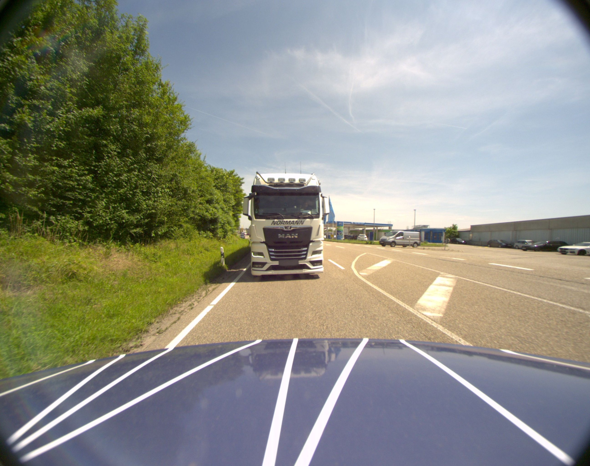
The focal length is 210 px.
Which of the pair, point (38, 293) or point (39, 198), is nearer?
point (38, 293)

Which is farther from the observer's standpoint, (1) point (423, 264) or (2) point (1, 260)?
(1) point (423, 264)

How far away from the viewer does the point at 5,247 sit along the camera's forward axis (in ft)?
16.9

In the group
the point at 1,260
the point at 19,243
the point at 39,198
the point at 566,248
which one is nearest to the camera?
the point at 1,260

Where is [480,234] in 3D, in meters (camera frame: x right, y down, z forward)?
(40.19, -0.11, 45.08)

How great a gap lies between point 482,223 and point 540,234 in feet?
43.1

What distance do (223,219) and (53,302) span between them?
685 inches

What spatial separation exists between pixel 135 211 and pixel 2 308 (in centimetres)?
563

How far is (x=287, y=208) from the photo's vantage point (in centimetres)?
762

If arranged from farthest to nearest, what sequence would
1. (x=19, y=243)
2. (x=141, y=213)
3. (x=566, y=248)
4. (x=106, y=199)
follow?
(x=566, y=248), (x=141, y=213), (x=106, y=199), (x=19, y=243)

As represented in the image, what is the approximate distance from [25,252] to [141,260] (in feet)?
10.5

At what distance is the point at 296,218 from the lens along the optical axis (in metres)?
7.77

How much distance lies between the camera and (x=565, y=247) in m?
22.6

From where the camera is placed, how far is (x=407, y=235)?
2429 cm

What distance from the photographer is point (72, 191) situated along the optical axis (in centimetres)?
641

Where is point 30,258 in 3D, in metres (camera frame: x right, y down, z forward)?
(-6.20, 0.54, 4.84)

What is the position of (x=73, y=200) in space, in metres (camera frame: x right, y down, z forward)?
(-6.80, -1.05, 6.31)

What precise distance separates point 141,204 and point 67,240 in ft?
8.88

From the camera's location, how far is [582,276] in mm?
6695

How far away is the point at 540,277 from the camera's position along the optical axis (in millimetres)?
6699

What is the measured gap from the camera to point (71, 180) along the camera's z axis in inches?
241

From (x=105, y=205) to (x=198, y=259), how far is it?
219 inches

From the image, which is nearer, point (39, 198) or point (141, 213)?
point (39, 198)
